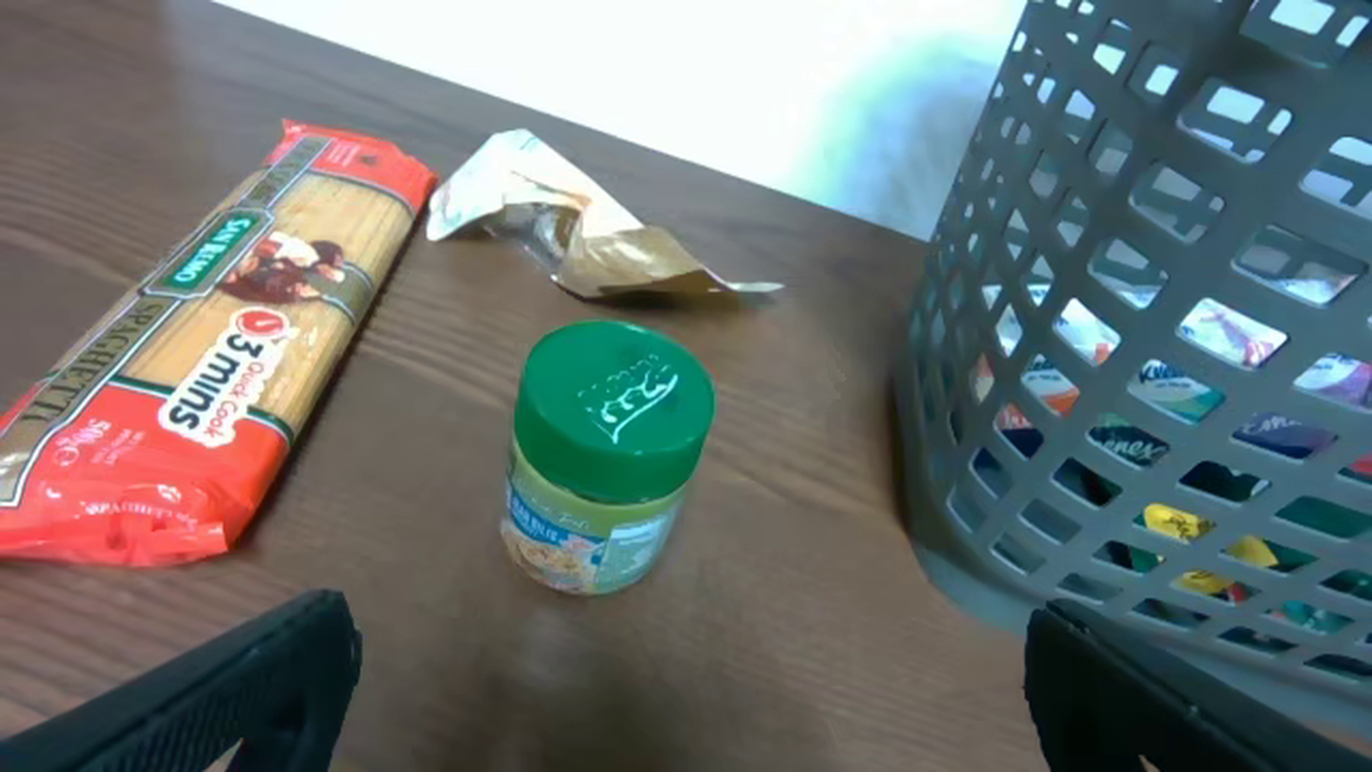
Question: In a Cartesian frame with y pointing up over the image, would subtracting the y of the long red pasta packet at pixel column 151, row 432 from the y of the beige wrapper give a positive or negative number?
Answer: positive

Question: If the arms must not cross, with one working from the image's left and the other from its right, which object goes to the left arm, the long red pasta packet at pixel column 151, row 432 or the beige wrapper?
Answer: the long red pasta packet

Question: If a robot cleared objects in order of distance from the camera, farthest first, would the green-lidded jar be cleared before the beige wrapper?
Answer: no

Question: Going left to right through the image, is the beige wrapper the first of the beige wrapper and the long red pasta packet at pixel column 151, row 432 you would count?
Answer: no

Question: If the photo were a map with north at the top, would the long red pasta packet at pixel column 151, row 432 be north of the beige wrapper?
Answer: no

